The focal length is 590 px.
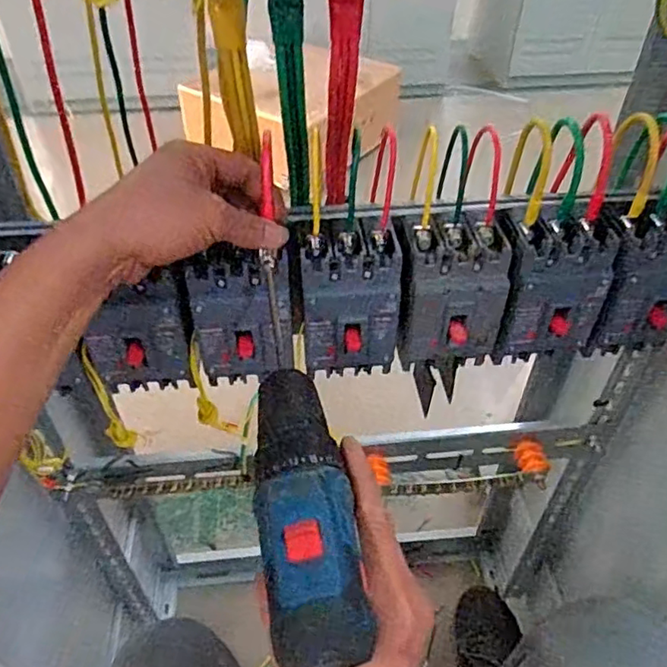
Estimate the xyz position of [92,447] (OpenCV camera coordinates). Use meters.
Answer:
(-0.280, 0.133, 0.687)

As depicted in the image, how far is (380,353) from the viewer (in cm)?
48.6

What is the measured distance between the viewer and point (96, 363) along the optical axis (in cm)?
46.0

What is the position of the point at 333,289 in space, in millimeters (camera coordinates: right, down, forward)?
(0, -33, 445)

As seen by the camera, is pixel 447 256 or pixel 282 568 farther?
pixel 447 256

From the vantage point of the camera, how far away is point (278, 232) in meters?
0.413

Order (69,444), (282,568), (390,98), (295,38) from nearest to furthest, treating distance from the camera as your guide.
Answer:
(282,568), (295,38), (69,444), (390,98)

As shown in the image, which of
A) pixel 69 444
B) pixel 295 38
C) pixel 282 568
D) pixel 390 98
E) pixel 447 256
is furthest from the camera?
pixel 390 98

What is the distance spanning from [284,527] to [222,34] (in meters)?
0.279

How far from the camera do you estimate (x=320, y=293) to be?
17.51 inches

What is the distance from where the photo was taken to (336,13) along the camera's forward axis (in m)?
0.347

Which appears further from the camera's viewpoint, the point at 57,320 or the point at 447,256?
the point at 447,256

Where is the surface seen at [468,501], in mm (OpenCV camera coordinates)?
(290, 360, 1271)

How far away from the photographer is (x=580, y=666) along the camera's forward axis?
0.408 metres

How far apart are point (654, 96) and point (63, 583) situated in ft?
2.778

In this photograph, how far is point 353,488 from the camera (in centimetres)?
31.5

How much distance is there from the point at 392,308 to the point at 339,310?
0.041 meters

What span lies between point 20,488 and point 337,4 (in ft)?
1.988

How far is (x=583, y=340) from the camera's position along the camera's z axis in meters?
0.504

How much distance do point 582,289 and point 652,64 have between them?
0.941 feet

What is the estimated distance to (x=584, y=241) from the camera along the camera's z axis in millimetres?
455

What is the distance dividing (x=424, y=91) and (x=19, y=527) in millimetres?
2560
